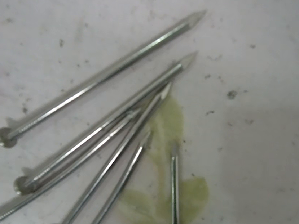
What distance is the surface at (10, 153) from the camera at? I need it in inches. 3.7
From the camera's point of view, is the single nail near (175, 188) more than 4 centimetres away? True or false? True.
